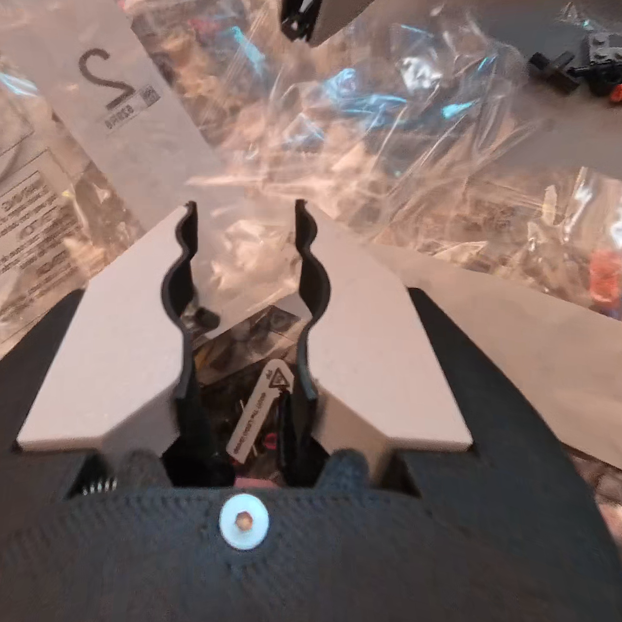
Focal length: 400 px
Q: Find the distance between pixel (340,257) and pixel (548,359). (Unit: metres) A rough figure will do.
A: 0.08 metres
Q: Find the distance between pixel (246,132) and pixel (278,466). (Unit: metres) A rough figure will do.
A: 0.14 metres
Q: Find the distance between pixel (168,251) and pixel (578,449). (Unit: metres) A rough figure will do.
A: 0.14 metres
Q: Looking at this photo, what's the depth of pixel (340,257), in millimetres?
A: Looks like 105 millimetres.
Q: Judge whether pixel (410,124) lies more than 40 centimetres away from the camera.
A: No.
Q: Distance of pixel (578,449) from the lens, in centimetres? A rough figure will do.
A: 15 centimetres, roughly.
